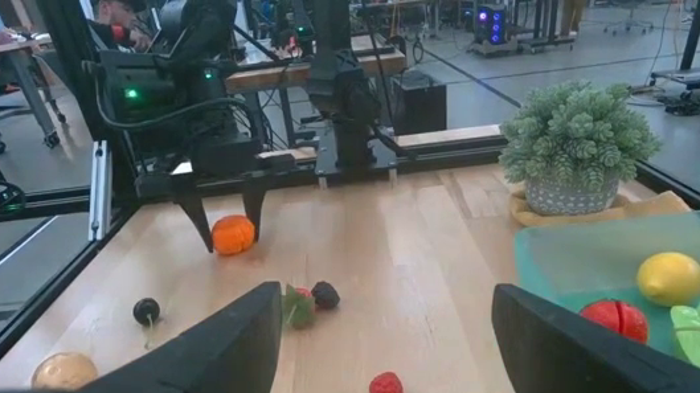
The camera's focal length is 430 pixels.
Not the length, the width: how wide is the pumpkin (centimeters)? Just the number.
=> 4.9
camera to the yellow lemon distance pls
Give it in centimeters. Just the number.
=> 33.3
